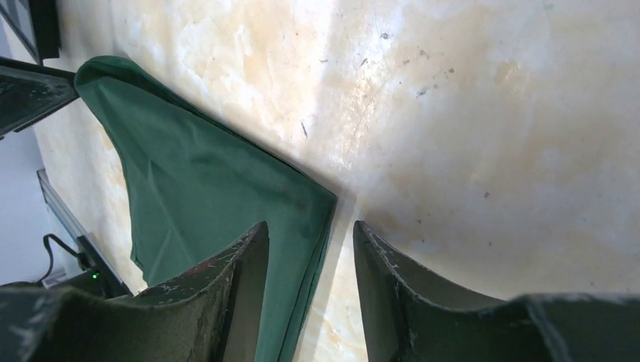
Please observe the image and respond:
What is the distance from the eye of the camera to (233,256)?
9.9cm

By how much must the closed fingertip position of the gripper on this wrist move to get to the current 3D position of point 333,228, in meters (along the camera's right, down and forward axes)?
(0.010, 0.002, 0.013)

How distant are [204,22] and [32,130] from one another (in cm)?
63.6

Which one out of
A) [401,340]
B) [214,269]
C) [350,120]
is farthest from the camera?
[350,120]

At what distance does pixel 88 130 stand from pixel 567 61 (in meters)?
0.432

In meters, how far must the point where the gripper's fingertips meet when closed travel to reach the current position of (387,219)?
0.034

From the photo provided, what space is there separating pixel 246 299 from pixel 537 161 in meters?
0.097

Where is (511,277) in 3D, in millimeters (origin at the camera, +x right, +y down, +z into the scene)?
(67, 33, 113)

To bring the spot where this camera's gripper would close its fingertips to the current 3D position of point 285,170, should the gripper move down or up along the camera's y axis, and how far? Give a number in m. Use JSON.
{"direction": "up", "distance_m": 0.027}

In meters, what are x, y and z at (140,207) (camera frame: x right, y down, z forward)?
(-0.172, 0.023, 0.309)

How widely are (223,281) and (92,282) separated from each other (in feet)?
1.749

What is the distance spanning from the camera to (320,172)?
0.511 ft

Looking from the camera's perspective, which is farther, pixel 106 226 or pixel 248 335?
pixel 106 226

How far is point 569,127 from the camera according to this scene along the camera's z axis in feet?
0.295

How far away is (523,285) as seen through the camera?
0.111 metres

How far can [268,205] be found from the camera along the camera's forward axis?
183mm

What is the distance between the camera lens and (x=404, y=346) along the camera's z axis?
0.065m

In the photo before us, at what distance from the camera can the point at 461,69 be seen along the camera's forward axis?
103 millimetres

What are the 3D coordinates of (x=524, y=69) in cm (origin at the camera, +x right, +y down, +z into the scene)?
(5.9, -3.3, 9.3)

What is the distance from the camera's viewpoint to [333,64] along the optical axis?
133 mm

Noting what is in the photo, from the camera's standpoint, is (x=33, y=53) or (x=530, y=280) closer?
(x=530, y=280)

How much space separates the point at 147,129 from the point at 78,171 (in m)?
0.296

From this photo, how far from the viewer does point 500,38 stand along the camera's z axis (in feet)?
0.309

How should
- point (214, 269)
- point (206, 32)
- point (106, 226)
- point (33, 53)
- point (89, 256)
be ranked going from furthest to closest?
point (89, 256)
point (106, 226)
point (33, 53)
point (206, 32)
point (214, 269)

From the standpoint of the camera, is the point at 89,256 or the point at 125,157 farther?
the point at 89,256

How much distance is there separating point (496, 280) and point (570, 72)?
7.2 centimetres

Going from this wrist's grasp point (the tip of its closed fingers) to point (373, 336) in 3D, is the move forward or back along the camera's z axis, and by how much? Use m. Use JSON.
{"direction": "back", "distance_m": 0.048}
